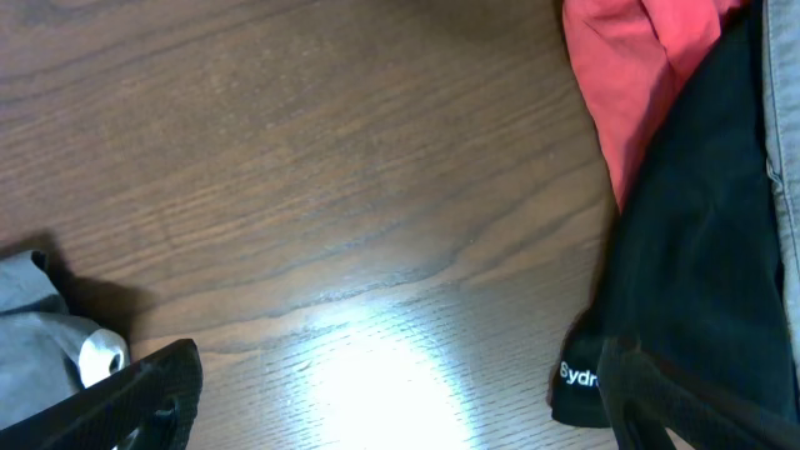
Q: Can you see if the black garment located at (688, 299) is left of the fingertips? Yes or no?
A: no
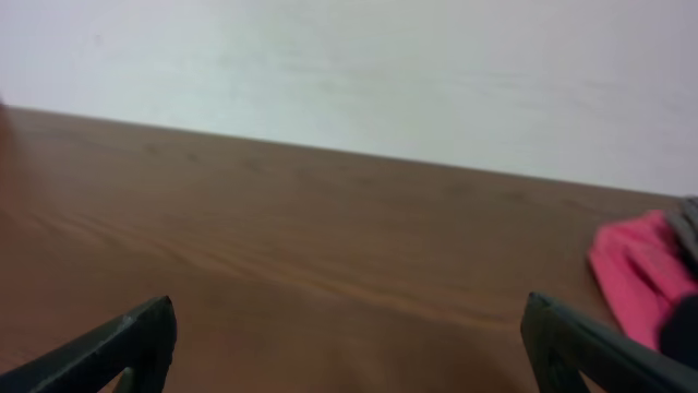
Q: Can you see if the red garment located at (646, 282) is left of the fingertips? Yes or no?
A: no
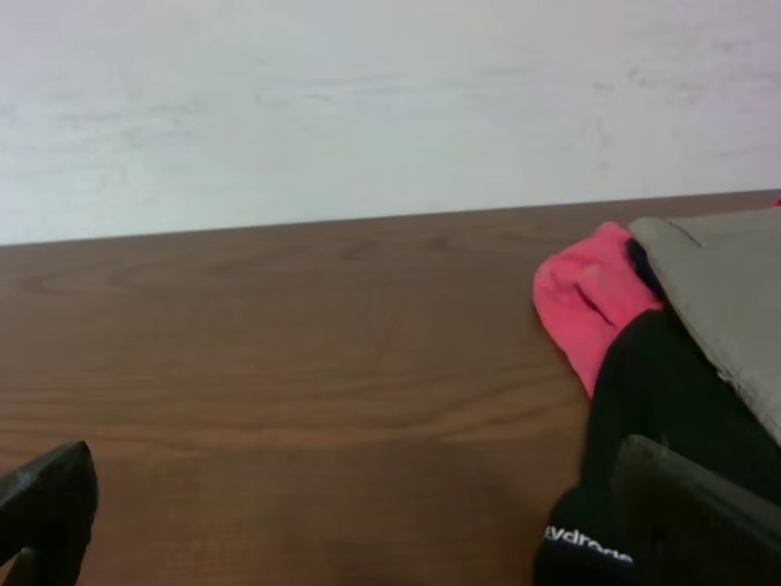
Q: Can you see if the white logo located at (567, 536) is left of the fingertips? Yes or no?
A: no
